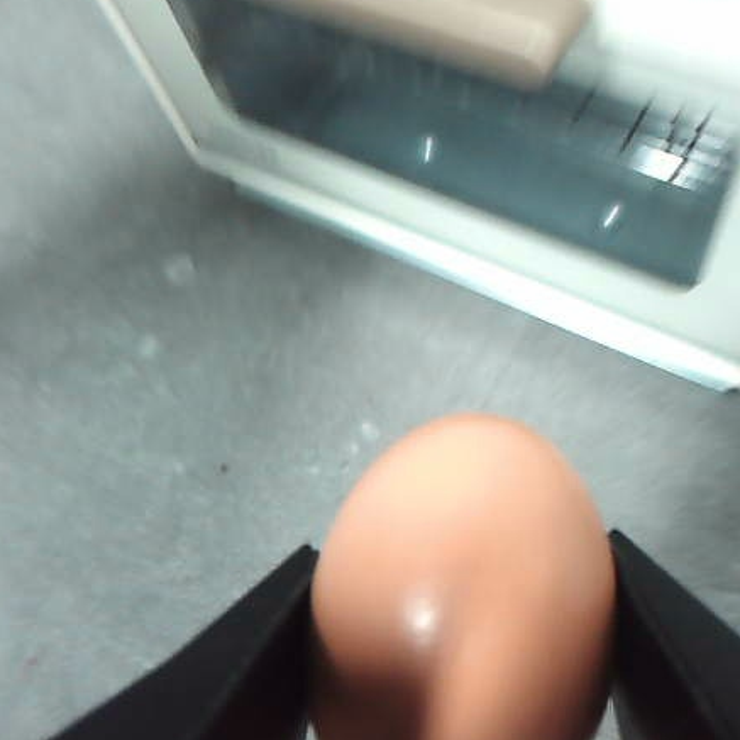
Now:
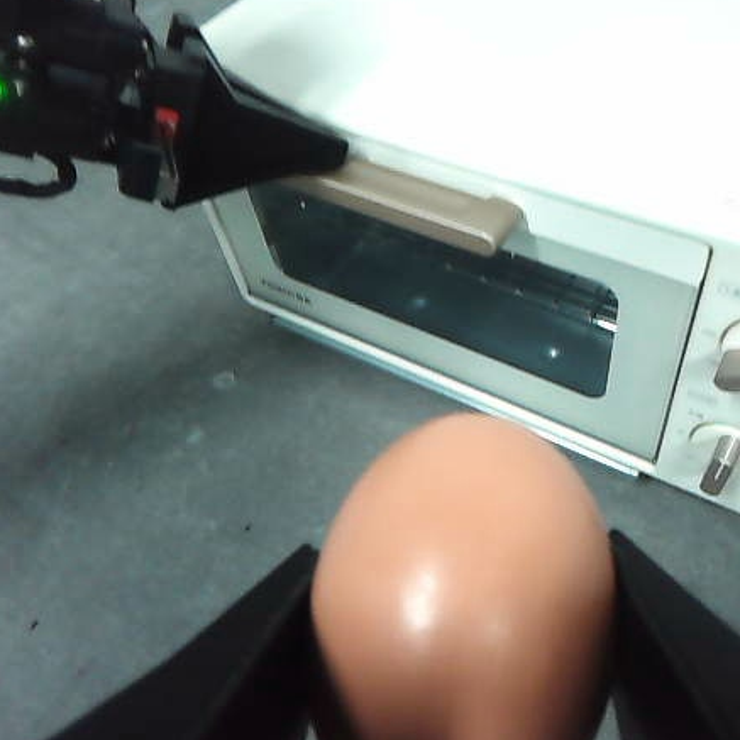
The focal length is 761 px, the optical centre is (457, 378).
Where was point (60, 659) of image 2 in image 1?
[5, 646]
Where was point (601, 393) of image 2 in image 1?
[690, 279]
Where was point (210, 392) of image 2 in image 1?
[164, 287]
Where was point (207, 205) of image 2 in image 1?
[121, 26]
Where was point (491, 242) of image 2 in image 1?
[539, 66]
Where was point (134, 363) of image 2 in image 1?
[64, 252]
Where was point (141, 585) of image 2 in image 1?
[96, 547]
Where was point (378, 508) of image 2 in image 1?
moved
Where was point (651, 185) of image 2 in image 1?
out of view
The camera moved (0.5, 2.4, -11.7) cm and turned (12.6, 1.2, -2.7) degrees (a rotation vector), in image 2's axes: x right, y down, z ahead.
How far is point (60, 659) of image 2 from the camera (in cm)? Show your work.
In image 1: (5, 646)
Lens distortion: small
With the camera's turn undone = (5, 646) rotated by (-12.6, -1.2, 2.7) degrees = (-86, 833)
Parallax in y = 833 − 659 = 174 px
Pixels from centre = 833 − 378 = 455 px
Depth = (focal length × move down − pixels from centre × move ahead) / parallax = (761 × 2.4 − 455 × (-11.7)) / 174 = (1826.4 − (-5323.5)) / 174 = 7149.9 / 174 = 41.1 cm
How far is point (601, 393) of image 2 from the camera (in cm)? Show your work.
In image 1: (690, 279)
Lens distortion: small
With the camera's turn undone = (690, 279) rotated by (-12.6, -1.2, 2.7) degrees = (672, 458)
Parallax in x = 672 − 601 = 71 px
Pixels from centre = 672 − 457 = 215 px
Depth = (focal length × move right − pixels from centre × move ahead) / parallax = (761 × 0.5 − 215 × (-11.7)) / 71 = (380.5 − (-2515.5)) / 71 = 2896 / 71 = 40.8 cm
